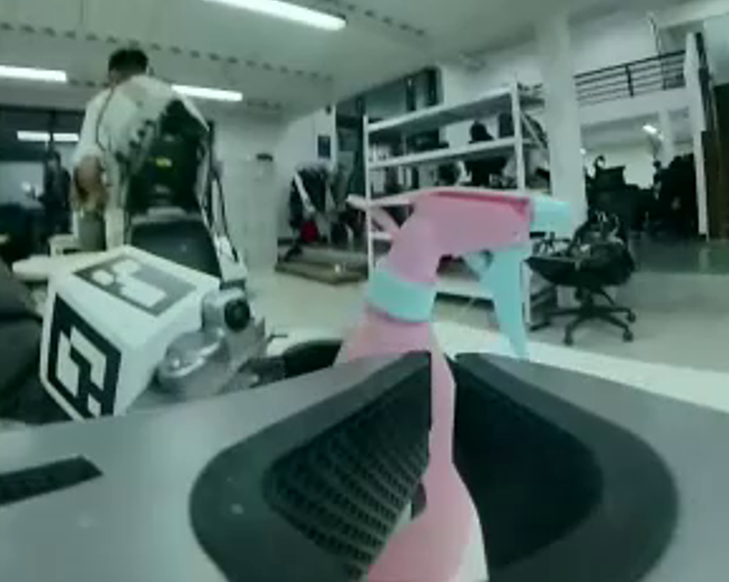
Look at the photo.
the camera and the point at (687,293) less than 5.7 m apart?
Yep
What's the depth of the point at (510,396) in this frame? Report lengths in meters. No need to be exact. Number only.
0.09
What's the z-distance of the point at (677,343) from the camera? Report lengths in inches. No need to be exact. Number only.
78
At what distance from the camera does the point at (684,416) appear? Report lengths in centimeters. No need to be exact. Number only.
6
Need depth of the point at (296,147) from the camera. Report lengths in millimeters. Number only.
5137
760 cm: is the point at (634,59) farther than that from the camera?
Nope
